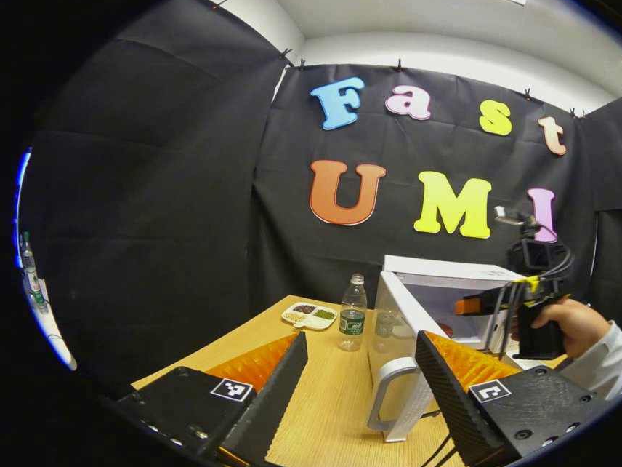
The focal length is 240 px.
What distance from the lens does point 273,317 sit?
0.652 metres

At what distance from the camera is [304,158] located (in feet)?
3.102

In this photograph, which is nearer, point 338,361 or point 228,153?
point 338,361

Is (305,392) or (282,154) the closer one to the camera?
(305,392)

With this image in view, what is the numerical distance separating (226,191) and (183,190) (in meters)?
0.187

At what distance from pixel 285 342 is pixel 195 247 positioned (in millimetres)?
745

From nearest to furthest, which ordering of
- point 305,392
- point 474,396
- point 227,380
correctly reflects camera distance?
point 474,396 < point 227,380 < point 305,392

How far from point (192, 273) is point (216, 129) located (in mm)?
589

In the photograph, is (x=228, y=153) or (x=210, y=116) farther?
(x=228, y=153)

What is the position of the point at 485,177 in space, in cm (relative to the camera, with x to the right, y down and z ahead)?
(72.8, -28.4, 75.7)

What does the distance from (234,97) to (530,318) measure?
44.12 inches

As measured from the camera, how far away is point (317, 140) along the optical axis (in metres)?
0.940

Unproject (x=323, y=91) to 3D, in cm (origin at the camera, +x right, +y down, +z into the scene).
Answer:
(1.4, -78.4, 94.3)

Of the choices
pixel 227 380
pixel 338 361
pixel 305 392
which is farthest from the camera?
pixel 338 361

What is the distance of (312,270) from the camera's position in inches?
36.12

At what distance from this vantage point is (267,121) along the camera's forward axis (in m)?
0.980

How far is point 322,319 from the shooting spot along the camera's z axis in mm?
644

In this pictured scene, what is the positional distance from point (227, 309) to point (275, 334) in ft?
1.368

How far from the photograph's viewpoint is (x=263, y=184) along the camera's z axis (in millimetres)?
966

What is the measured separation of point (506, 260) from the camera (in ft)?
2.286

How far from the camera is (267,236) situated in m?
0.963

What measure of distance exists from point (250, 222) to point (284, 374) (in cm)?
91.3

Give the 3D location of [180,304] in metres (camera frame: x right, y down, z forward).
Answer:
(-0.486, 0.276, 0.706)
